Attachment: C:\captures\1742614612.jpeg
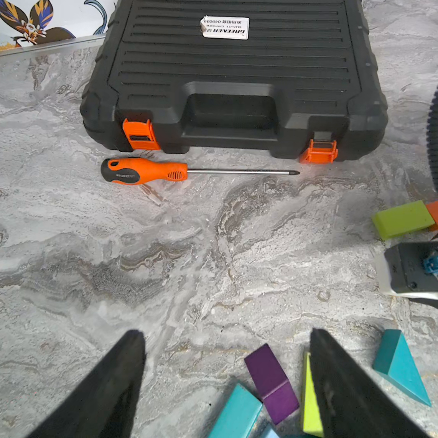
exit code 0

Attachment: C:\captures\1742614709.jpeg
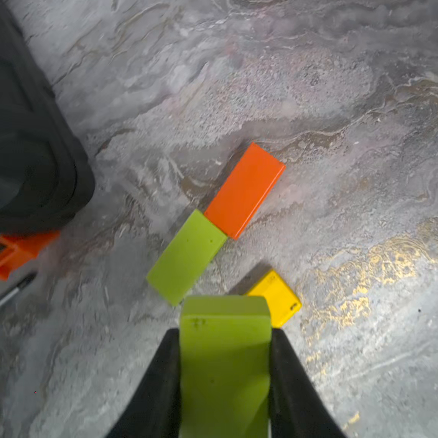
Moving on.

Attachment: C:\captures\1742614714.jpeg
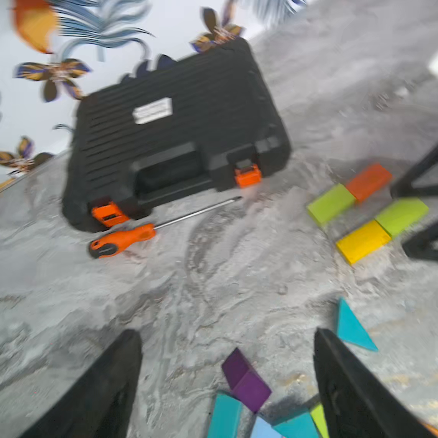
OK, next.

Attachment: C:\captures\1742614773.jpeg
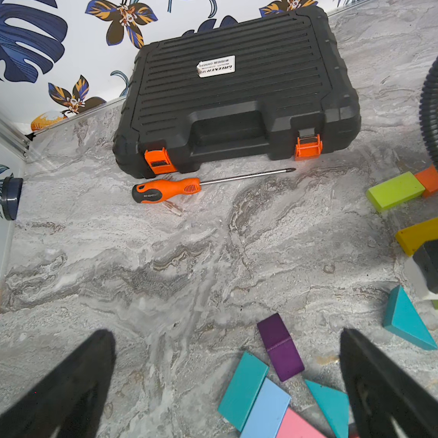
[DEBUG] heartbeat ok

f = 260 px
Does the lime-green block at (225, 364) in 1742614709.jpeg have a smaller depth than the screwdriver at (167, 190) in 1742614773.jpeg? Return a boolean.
True

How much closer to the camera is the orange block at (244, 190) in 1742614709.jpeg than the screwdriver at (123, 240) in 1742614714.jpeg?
23.2 cm

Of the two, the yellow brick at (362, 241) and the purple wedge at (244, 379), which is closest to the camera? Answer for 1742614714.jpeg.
The purple wedge

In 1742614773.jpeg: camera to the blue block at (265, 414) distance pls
25.4 cm

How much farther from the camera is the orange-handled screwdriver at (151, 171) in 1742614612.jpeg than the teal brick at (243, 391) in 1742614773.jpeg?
6.3 cm

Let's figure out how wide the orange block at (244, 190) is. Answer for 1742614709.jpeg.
2.9 cm

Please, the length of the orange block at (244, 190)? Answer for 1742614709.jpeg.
6.0 cm

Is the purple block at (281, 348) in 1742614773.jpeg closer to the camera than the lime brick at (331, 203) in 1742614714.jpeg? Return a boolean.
True

